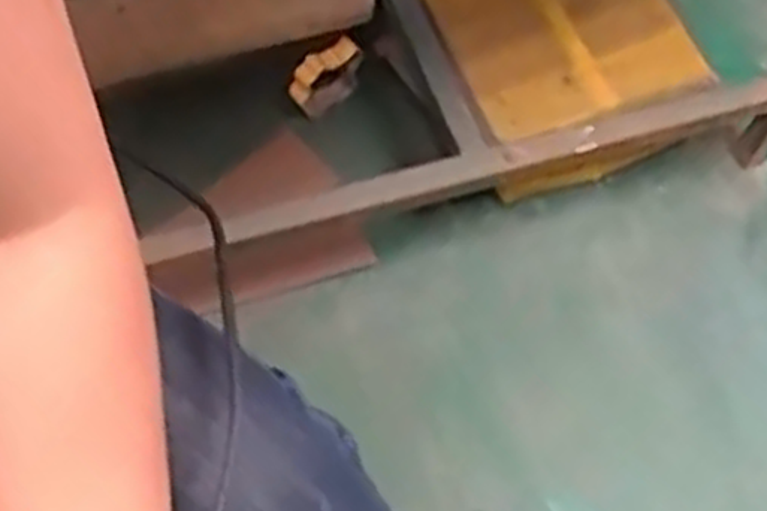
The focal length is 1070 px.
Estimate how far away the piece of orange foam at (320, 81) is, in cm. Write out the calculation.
Opposite edges: (292, 100), (362, 50)
Actual size ~ 8.3 cm
Size in the image = sqrt((362 - 292)**2 + (100 - 50)**2) = 86 px
Depth = focal length * actual size / size in the image = 1070 * 8.3 / 86 = 103.3 cm
